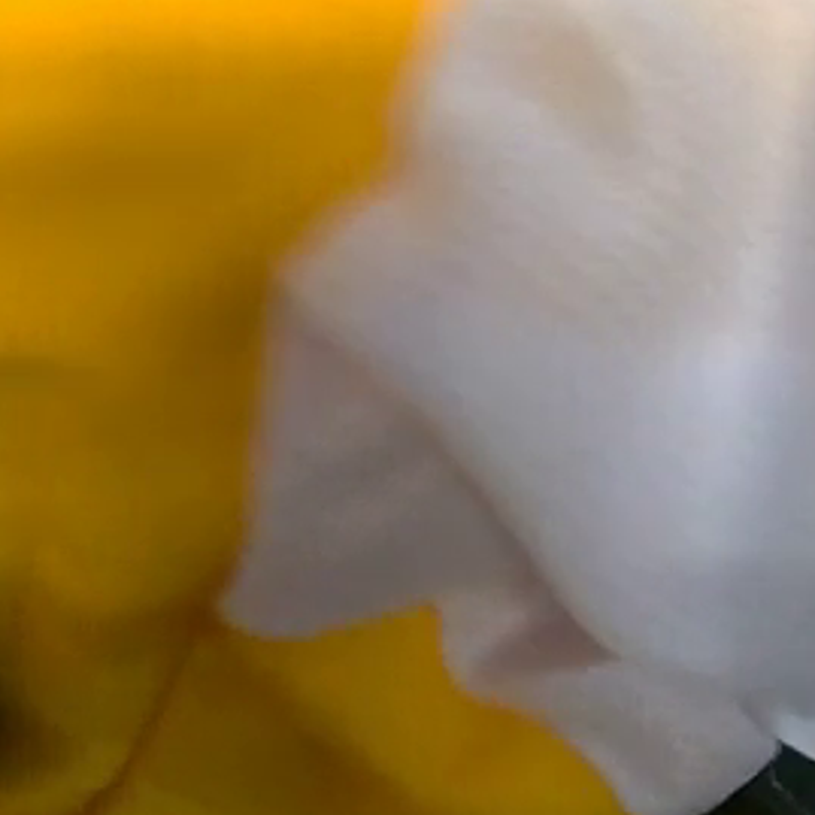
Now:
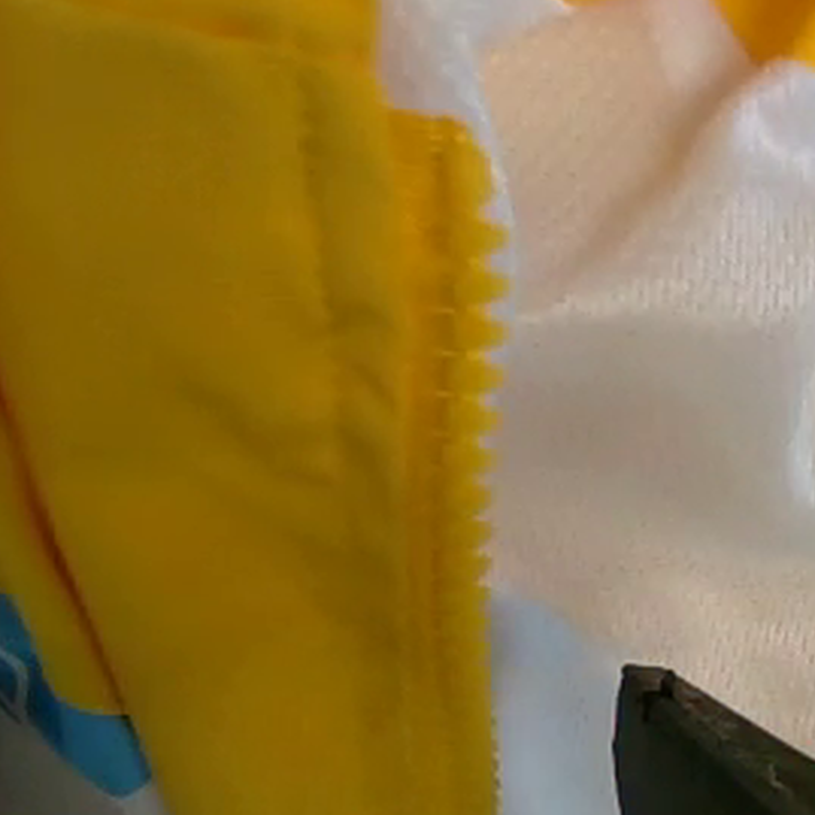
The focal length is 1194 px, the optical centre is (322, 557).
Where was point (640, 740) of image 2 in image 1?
on the gripper
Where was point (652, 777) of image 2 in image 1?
on the gripper
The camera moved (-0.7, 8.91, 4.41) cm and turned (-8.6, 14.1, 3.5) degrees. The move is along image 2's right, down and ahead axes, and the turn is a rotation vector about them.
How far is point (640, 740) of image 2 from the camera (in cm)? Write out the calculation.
In image 1: it moves with the camera, so can't triangulate
Depth ≈ 13.6 cm
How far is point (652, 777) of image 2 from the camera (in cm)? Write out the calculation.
In image 1: it moves with the camera, so can't triangulate
Depth ≈ 13.0 cm
